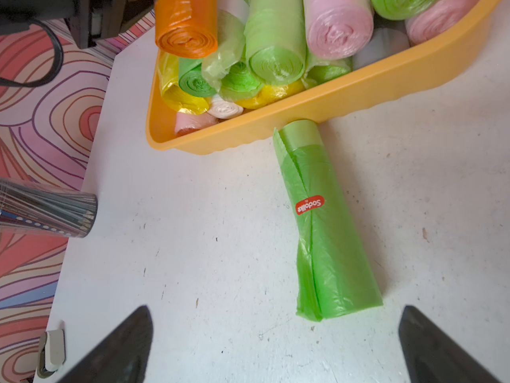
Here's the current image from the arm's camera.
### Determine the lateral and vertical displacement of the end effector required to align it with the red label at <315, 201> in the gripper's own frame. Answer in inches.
Right by 1.2 in; down by 1.0 in

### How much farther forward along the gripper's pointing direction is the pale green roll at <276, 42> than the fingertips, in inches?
Roughly 6.2 in

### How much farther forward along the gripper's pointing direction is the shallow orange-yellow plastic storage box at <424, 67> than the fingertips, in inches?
Roughly 4.4 in

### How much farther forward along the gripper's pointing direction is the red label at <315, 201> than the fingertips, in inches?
Roughly 4.4 in

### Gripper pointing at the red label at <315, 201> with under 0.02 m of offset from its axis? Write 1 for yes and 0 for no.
0

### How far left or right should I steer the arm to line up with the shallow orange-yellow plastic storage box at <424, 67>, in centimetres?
Right by 9.1 cm

